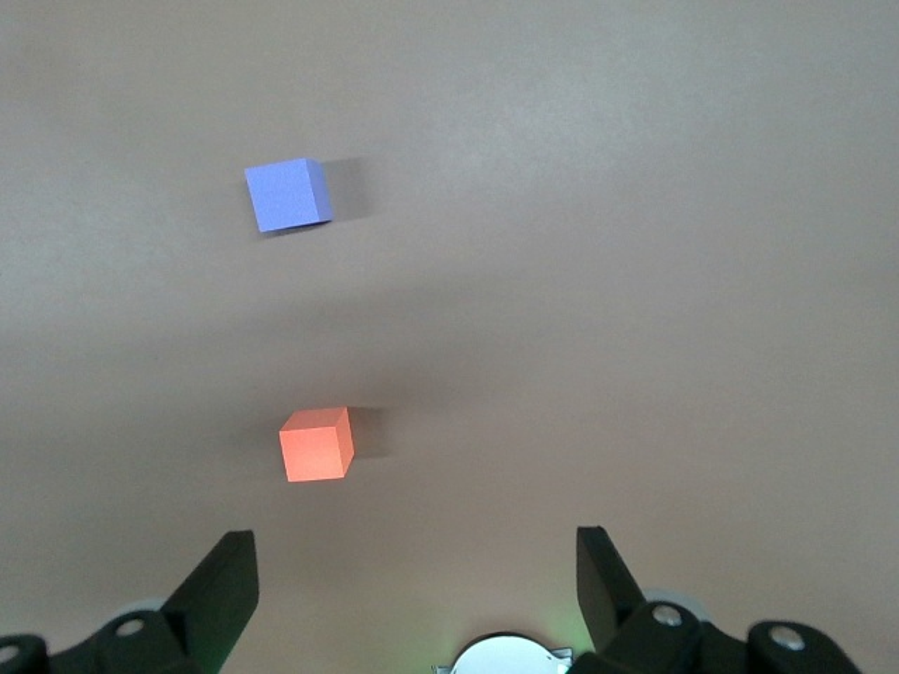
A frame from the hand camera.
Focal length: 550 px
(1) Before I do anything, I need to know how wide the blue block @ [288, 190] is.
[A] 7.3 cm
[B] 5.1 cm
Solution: A
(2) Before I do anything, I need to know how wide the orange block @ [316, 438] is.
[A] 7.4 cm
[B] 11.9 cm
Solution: A
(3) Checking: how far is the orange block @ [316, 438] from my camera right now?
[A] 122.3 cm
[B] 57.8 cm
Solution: B
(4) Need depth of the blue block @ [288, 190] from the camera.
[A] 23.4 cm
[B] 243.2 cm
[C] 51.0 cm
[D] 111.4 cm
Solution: C
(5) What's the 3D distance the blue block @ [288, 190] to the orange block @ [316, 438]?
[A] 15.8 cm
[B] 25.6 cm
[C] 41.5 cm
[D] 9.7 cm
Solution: B
